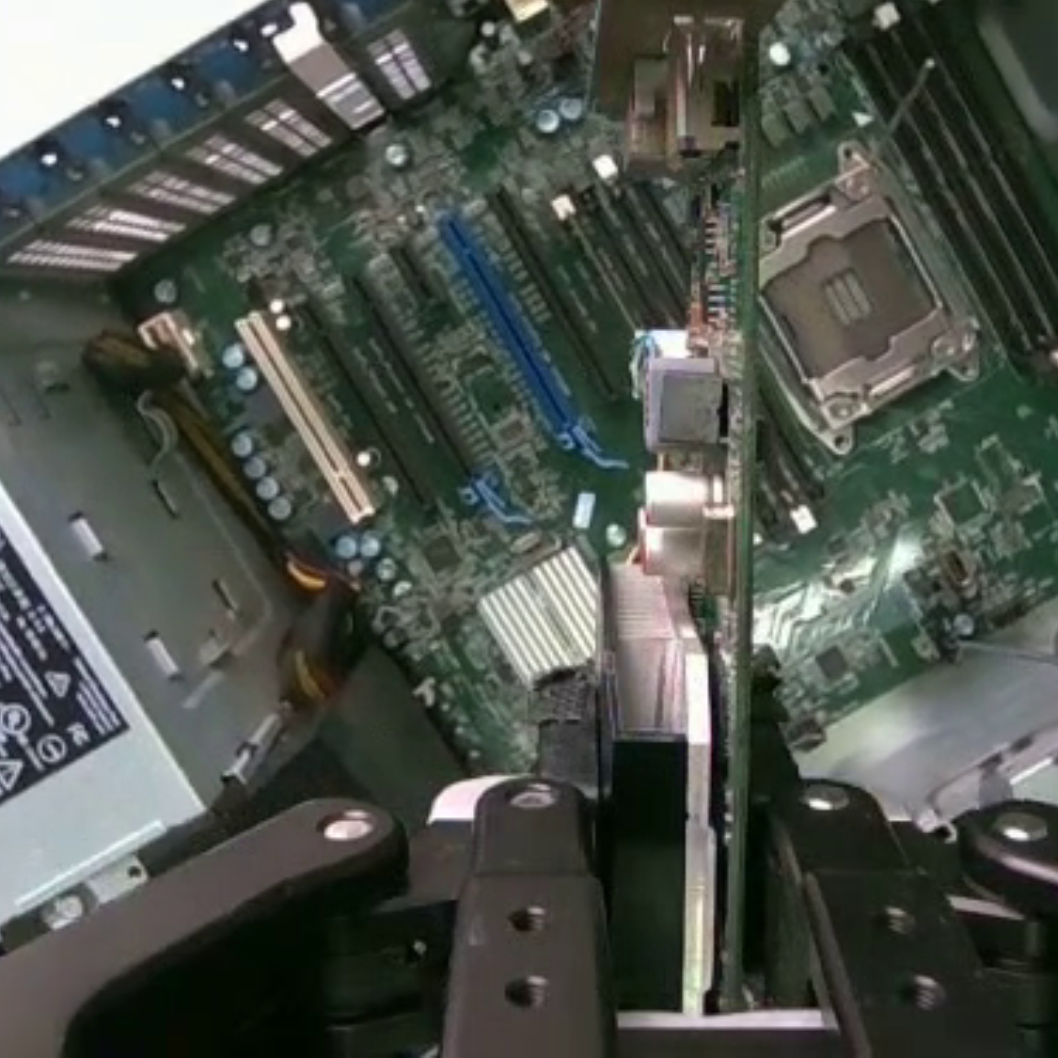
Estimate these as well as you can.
(1) Quick one: the CPU socket at pixel [867, 317] wider than 2 inches? Write 1 for yes and 0 for no.
Solution: 1
(2) Should the CPU socket at pixel [867, 317] be moved right or left so that it lands in the horizontal middle of the photo?
Solution: Left.
(3) The motherboard at pixel [416, 331] needs to end up where the CPU socket at pixel [867, 317] is; how far left/right, up/down and forward/back should it go by the camera's axes? Report lengths in inches.
Solution: Right 6.7 inches, up 0.2 inches, forward 0.1 inches.
